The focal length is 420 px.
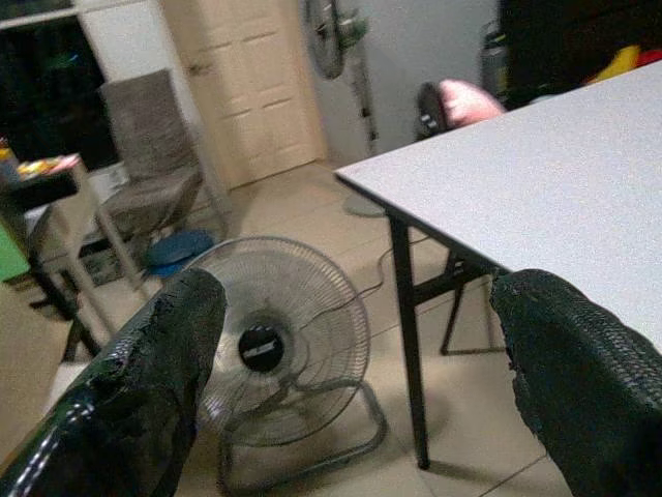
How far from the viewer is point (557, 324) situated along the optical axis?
74mm

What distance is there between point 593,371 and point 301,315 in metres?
0.799

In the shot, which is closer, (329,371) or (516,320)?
(516,320)

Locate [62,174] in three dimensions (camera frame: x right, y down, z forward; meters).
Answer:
(-0.531, -0.140, 0.840)

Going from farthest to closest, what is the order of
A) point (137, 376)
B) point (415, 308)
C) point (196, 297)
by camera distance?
point (415, 308)
point (196, 297)
point (137, 376)

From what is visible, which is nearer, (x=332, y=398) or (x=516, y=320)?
(x=516, y=320)

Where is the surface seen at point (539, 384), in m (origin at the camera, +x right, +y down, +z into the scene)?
(0.041, 0.027, 0.082)

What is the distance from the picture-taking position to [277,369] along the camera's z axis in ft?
2.666

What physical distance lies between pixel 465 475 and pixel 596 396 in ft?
2.987

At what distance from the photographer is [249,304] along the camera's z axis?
2.922 ft

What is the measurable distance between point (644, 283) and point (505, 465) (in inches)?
28.00

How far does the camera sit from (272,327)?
814mm

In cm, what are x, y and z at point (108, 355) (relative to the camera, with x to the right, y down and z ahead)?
(-3.4, 1.7, 6.5)

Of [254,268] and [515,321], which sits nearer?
[515,321]

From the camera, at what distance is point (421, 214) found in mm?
423

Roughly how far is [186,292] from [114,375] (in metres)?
0.024

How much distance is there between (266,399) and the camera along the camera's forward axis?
85.4cm

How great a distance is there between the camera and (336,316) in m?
0.858

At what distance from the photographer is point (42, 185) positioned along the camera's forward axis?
81.7 cm

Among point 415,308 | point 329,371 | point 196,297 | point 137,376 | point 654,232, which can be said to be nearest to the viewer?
point 137,376

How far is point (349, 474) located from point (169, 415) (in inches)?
36.57

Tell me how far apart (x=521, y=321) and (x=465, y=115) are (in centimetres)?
90.8

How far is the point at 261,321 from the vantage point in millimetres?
832
